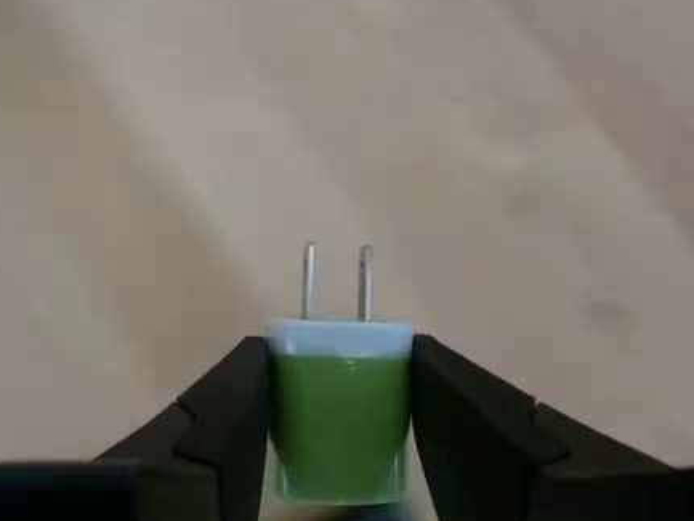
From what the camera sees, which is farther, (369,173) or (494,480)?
(369,173)

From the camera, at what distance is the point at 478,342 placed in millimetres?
190

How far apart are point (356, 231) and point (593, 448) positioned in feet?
0.43

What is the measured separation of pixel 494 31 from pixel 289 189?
98mm

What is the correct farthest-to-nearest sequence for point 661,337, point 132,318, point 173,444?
point 661,337
point 132,318
point 173,444

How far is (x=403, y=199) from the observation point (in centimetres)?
19.2

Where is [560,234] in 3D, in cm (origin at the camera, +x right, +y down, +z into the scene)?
(7.6, -0.9, 19.7)

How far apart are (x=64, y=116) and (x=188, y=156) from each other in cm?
4.9

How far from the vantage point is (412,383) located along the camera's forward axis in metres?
0.10

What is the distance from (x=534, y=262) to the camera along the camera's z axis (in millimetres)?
195

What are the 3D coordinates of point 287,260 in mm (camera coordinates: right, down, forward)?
(-22, 0, 185)

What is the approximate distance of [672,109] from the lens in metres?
0.21

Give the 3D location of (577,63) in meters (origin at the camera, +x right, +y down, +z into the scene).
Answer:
(0.085, -0.073, 0.204)

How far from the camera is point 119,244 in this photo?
0.18 meters

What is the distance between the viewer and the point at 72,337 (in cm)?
17.3

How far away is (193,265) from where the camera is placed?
18.1 centimetres

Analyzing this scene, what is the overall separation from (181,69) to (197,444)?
16.3 centimetres

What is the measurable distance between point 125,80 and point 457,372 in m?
0.16

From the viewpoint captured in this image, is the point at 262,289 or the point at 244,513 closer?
the point at 244,513

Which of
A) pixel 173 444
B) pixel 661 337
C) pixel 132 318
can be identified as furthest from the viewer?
pixel 661 337

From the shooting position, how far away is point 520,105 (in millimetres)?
200

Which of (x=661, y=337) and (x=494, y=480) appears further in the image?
(x=661, y=337)

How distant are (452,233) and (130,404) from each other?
5.13 inches
